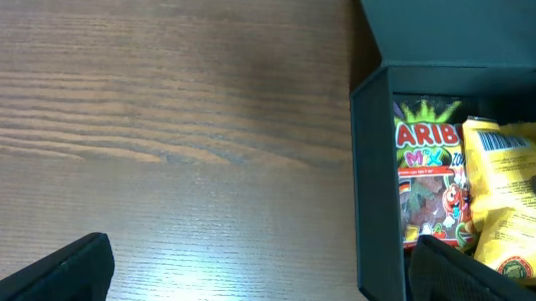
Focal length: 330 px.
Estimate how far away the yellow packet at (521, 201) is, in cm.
27.2
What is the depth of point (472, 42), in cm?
25.0
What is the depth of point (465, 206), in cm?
28.5
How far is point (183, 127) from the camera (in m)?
0.304
